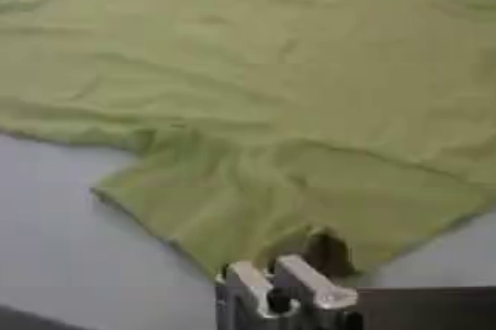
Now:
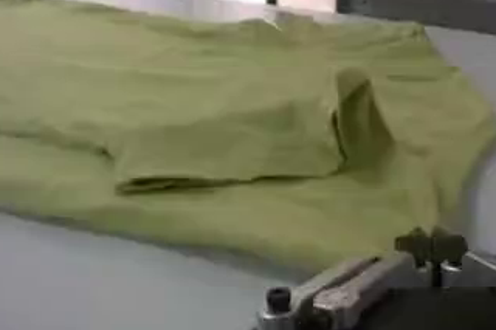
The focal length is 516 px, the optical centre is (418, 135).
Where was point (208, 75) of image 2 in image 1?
[335, 2]
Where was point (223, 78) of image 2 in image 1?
[348, 4]
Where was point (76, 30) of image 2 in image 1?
out of view
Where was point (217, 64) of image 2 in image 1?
out of view
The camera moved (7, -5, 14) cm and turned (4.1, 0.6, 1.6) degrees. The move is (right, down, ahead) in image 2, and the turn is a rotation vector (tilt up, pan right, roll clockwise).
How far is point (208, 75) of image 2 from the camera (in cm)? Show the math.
In image 1: (335, 2)
Lens distortion: small
With the camera's turn undone = (335, 2) rotated by (-4.1, -0.6, -1.6) degrees = (328, 43)
Disparity in x = 328 - 208 = 120 px
Pixels from centre = 328 - 418 = -90 px
Depth = (focal length · move right - pixels from centre · move ahead) / disparity = (516 · 7 - (-90) · 14) / 120 = (3612 - (-1260)) / 120 = 4872 / 120 = 40.6 cm
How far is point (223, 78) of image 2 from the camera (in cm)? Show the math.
In image 1: (348, 4)
Lens distortion: small
With the camera's turn undone = (348, 4) rotated by (-4.1, -0.6, -1.6) degrees = (341, 45)
Disparity in x = 341 - 223 = 118 px
Pixels from centre = 341 - 418 = -77 px
Depth = (focal length · move right - pixels from centre · move ahead) / disparity = (516 · 7 - (-77) · 14) / 118 = (3612 - (-1078)) / 118 = 4690 / 118 = 39.7 cm
